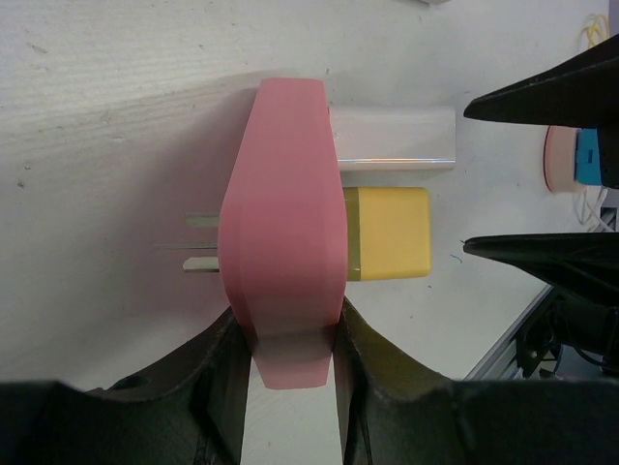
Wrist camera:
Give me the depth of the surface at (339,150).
0.16 m
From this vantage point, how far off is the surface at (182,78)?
0.17 m
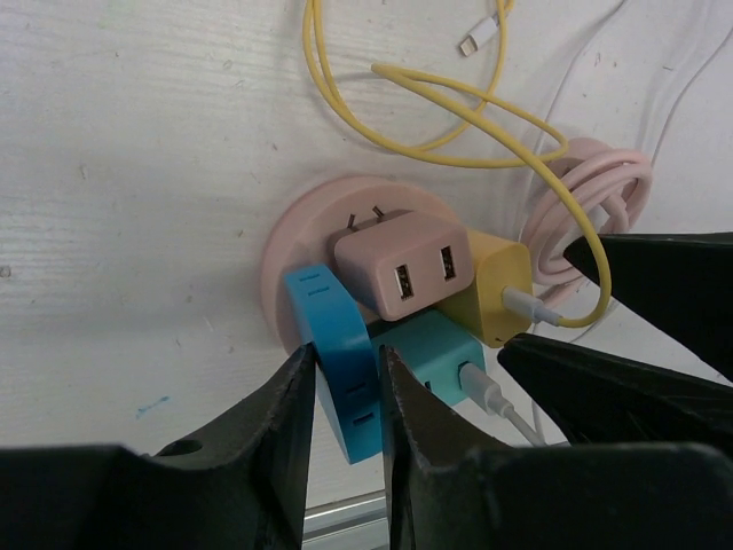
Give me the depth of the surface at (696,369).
0.41 m
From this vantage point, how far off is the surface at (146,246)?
0.18 m
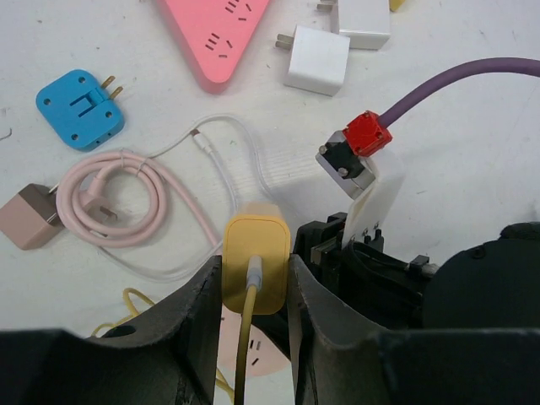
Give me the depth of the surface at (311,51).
0.32 m
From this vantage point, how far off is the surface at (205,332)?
0.09 m
